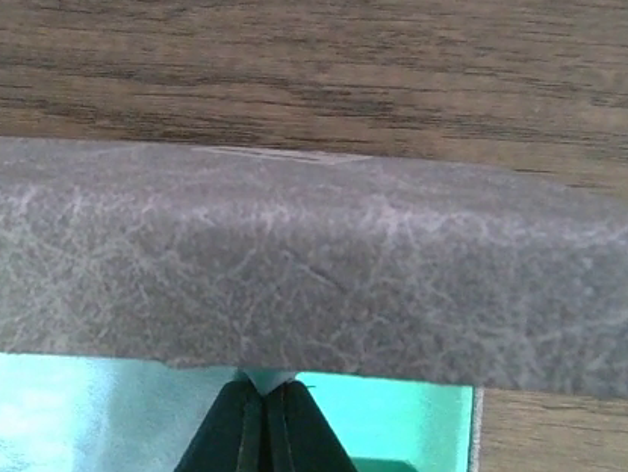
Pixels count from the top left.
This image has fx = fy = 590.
camera to the surface at (x=603, y=425) distance pls
(in millimetres) Just the number.
148
How much extra depth does the surface at (x=262, y=401) have over the surface at (x=542, y=244)? (in millimetres) Just the number.
21
How far does the surface at (x=276, y=335) lie from the point of view of this shot? (in millimetres) Just the number.
66
What's the camera's distance to the surface at (x=136, y=204)? (in millimetres) Just the number.
65
What's the range from the camera to the surface at (x=421, y=330)? (in millimetres) Just the number.
68
How far does the surface at (x=301, y=345) lie from the point of view of this shot? (in millimetres) Just the number.
67
